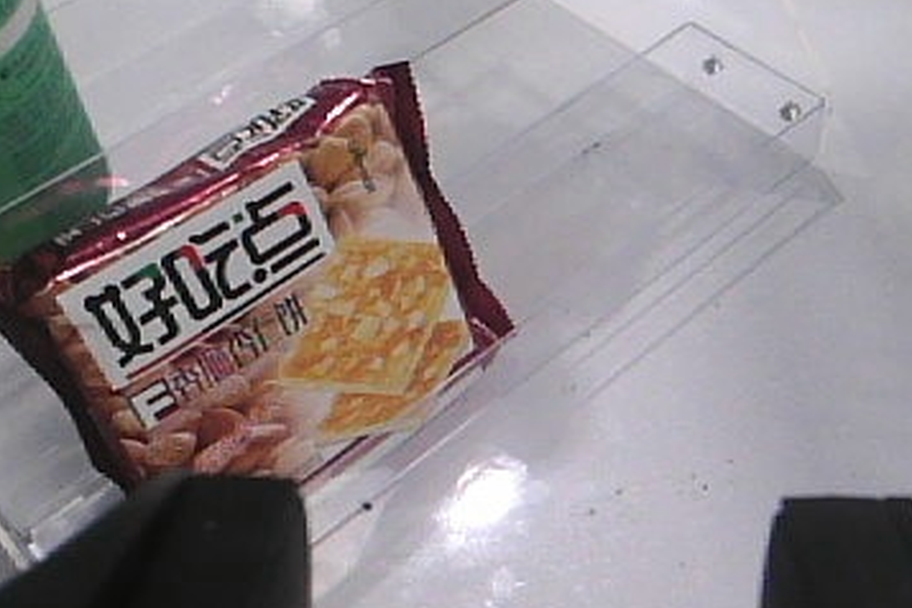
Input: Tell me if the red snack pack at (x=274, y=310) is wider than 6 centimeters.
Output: Yep.
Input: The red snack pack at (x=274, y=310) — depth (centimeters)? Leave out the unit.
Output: 38.7
